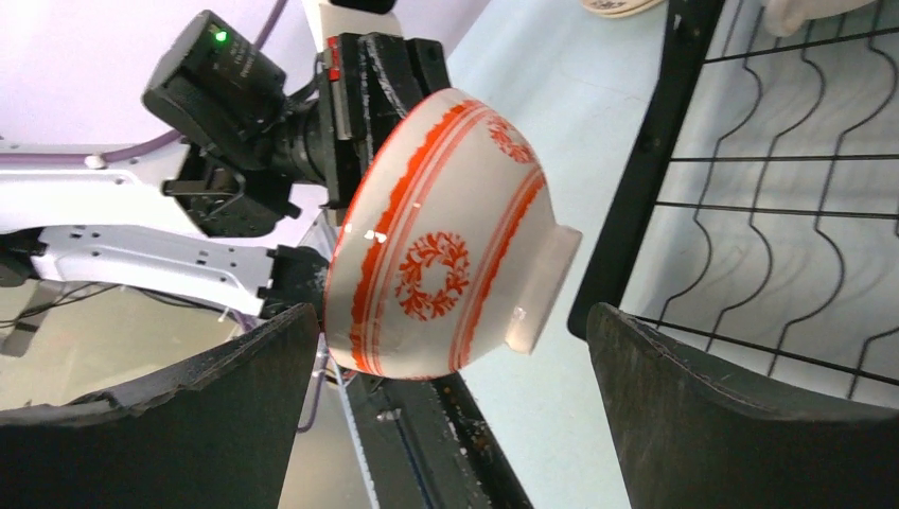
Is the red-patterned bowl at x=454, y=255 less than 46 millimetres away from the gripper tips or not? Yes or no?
Yes.
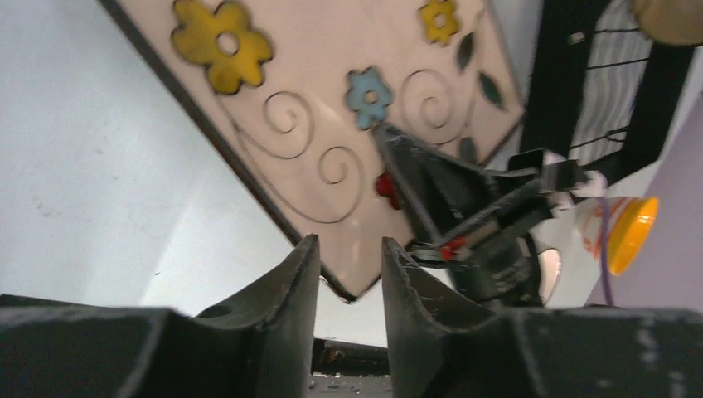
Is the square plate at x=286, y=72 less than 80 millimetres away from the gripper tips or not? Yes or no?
No.
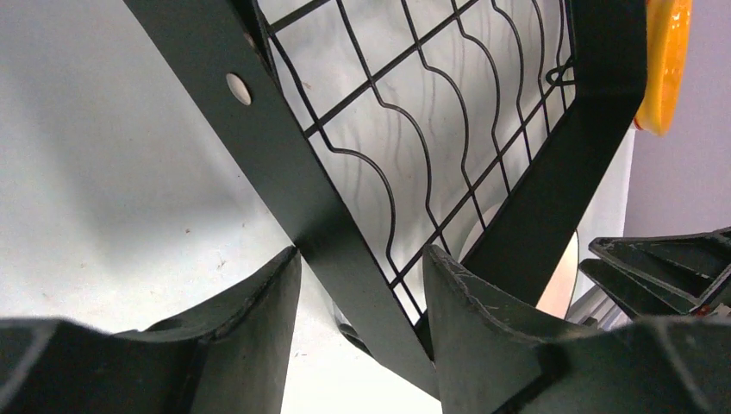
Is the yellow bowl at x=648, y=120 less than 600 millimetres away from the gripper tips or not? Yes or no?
Yes.
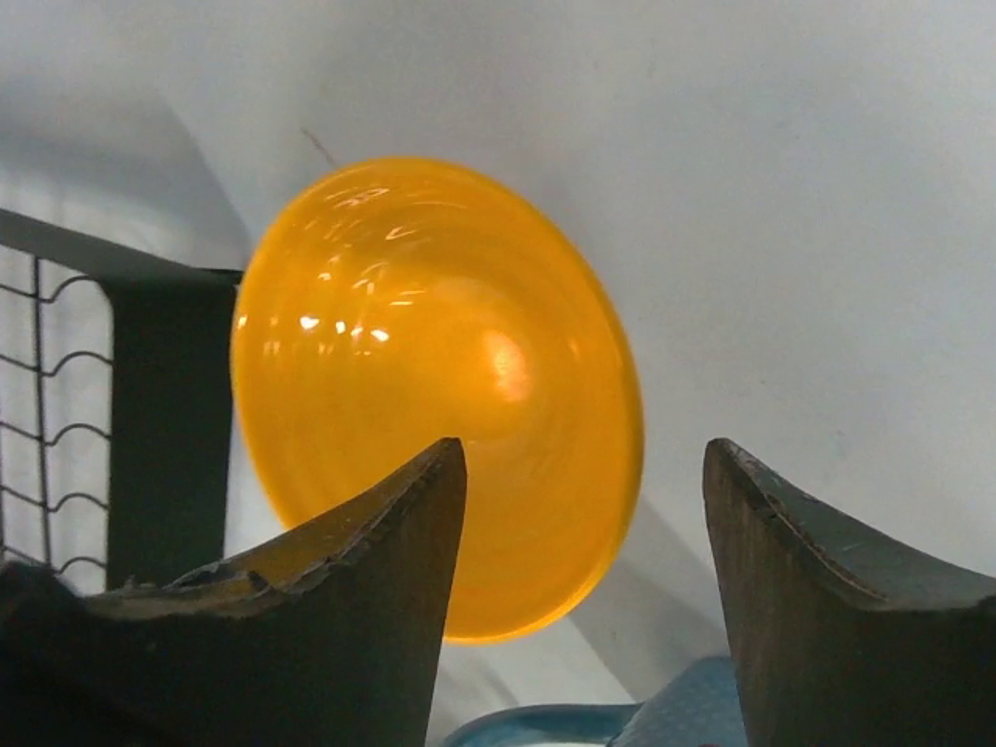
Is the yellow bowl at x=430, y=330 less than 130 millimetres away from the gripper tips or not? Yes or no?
Yes.
